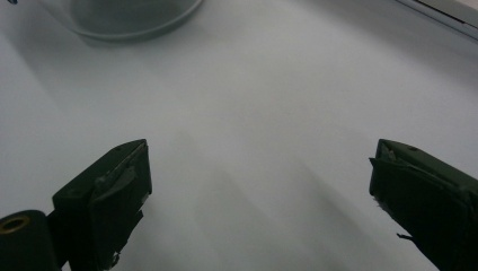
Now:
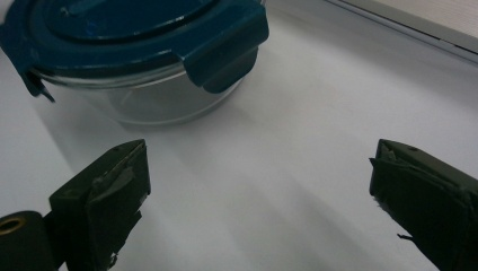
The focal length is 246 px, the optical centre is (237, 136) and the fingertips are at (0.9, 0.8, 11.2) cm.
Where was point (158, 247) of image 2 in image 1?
[159, 239]
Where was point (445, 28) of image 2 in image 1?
[473, 10]
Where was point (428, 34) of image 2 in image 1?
[452, 16]
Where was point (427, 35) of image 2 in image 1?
[450, 17]
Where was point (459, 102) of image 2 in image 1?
out of view
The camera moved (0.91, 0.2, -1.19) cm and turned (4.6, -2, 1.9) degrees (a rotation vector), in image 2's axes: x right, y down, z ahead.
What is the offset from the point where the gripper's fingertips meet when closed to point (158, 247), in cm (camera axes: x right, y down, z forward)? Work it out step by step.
In image 1: (159, 239)
Lens distortion: small
Corrected for the turn = (159, 239) rotated by (-4.6, 2, -1.9) degrees = (169, 264)
Parallax in y = 264 - 247 = 17 px
Pixels from centre = 264 - 136 = 128 px
Depth = (focal length × move down - pixels from centre × move ahead) / parallax = (246 × 0.2 - 128 × (-1.19)) / 17 = (49.2 - (-152.32)) / 17 = 201.52 / 17 = 11.9 cm
Right of the camera = (x - centre x) × depth / focal length = (158 - 237) × 11.9 / 246 = -3.8 cm
Down from the camera = (y - centre y) × depth / focal length = (247 - 136) × 11.9 / 246 = 5.4 cm
From the fingertips = (right, down, depth) - fingertips = (-3.8, 5.4, 11.9) - (0.9, 0.8, 11.2) = (-4.7, 4.6, 0.7) cm
Between the fingers? no
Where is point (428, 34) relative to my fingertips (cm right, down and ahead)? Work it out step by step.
In image 1: (452, 16)
Lens distortion: small
Corrected for the turn = (452, 16) rotated by (-4.6, 2, -1.9) degrees = (455, 29)
Parallax in x = 455 - 428 = 27 px
Pixels from centre = 455 - 237 = 218 px
Depth = (focal length × move right - pixels from centre × move ahead) / parallax = (246 × 0.91 - 218 × (-1.19)) / 27 = (223.86 - (-259.42)) / 27 = 483.28 / 27 = 17.9 cm
Right of the camera ≈ 14.1 cm
Down from the camera ≈ -7.5 cm
From the fingertips = (right, down, depth) - fingertips = (14.1, -7.5, 17.9) - (0.9, 0.8, 11.2) = (13.2, -8.3, 6.7) cm
Between the fingers? no
